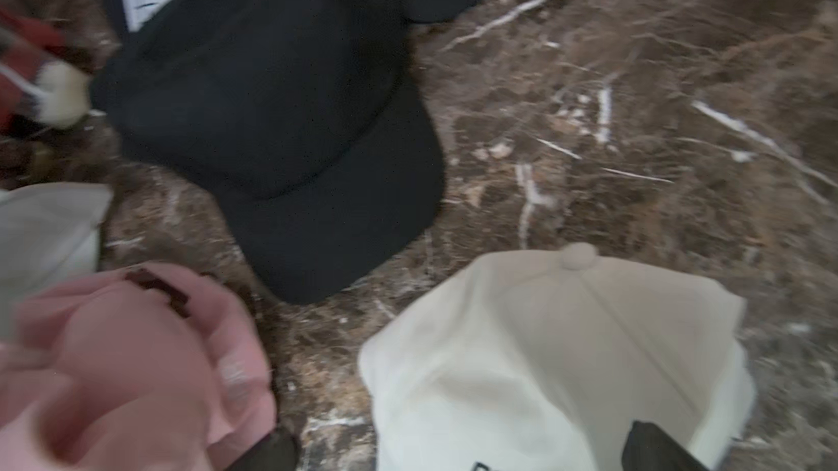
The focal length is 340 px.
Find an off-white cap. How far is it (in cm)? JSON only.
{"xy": [514, 403], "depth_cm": 16.6}
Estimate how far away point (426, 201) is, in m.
0.24
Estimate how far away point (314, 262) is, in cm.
23.7
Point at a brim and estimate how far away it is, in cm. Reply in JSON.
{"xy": [317, 235], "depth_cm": 23.8}
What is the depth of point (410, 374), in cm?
19.7
